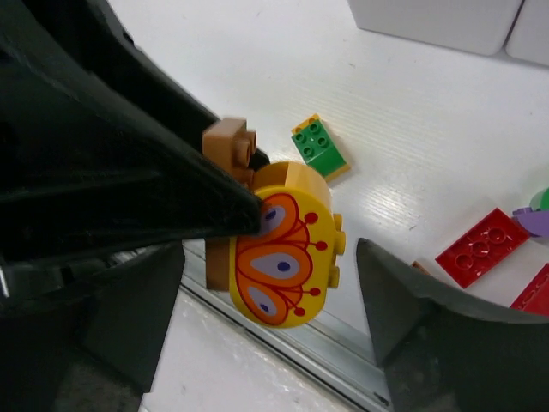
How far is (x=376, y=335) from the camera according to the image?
0.398 feet

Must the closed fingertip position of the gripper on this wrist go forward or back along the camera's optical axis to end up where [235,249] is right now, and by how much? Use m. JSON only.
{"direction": "back", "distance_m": 0.022}

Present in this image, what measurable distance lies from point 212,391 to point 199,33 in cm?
43.5

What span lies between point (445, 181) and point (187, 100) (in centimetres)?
24.9

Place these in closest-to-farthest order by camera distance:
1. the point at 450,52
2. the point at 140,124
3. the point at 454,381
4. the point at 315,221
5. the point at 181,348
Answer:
the point at 454,381 < the point at 140,124 < the point at 315,221 < the point at 450,52 < the point at 181,348

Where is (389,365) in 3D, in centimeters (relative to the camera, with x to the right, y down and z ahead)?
(3.4, 5.2, 10.7)

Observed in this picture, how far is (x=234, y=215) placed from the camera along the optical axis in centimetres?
11.4

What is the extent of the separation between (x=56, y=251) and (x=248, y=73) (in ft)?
1.127

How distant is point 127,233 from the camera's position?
11.1 centimetres

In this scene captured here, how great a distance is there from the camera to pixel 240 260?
129mm

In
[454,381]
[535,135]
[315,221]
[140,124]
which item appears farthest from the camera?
[535,135]

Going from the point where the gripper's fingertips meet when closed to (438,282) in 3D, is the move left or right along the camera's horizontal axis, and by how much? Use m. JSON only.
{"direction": "right", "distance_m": 0.049}

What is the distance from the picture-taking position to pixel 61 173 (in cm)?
10.0

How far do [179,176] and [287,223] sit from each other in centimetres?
4.0

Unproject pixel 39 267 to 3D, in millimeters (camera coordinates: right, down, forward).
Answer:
(-74, 19, 101)

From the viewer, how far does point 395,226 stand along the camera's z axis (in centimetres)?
31.3

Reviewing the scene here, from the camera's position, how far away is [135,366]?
10.3 centimetres

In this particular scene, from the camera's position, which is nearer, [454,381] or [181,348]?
[454,381]

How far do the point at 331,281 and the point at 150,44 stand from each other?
0.473 meters

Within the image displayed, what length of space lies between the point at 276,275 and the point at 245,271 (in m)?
0.012

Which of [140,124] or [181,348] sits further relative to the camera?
[181,348]

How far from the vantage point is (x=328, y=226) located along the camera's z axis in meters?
0.120

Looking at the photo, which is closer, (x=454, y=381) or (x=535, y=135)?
(x=454, y=381)

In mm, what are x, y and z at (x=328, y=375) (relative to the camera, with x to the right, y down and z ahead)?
(45, 167, 325)

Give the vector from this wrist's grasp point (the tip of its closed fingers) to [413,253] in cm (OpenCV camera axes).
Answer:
(12.4, 2.6, 15.5)

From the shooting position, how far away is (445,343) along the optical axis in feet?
0.228

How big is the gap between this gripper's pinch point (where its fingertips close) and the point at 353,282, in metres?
0.196
